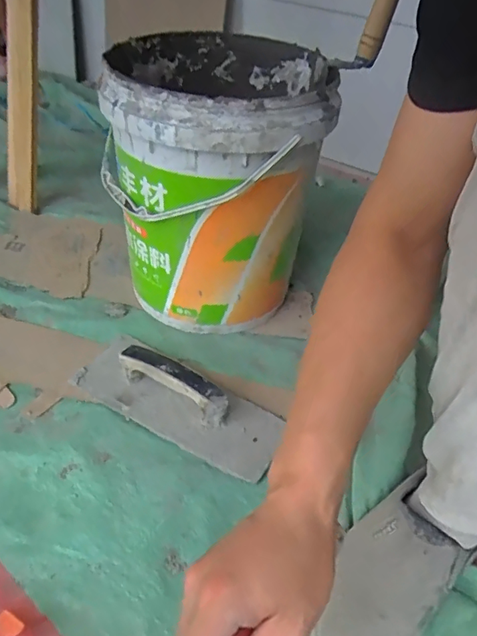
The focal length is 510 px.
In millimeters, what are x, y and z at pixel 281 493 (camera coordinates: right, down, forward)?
(31, 125, 361)

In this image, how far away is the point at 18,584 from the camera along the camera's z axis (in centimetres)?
50.7

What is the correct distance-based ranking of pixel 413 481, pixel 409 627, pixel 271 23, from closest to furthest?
pixel 409 627, pixel 413 481, pixel 271 23

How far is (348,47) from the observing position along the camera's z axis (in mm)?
1749

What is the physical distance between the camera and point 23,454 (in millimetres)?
616

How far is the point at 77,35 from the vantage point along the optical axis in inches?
94.78

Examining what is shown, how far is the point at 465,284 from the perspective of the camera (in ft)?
1.088

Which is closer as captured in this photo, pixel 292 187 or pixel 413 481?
pixel 413 481

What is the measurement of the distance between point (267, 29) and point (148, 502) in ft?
4.638

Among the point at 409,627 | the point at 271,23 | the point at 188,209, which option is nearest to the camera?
the point at 409,627

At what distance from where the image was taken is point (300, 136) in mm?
624

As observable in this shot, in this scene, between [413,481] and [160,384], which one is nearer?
[413,481]

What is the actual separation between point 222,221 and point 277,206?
0.082 m

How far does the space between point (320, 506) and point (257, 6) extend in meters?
1.482

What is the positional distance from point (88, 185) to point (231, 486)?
0.857 m

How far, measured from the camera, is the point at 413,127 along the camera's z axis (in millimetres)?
386

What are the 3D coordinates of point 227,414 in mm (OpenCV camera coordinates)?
(-14, 129, 675)

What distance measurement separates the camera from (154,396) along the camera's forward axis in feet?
2.262

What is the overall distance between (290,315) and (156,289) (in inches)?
9.22

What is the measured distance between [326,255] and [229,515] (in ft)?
1.932

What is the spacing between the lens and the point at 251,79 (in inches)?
33.98

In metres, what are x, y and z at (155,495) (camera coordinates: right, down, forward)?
(-0.096, 0.206, 0.587)
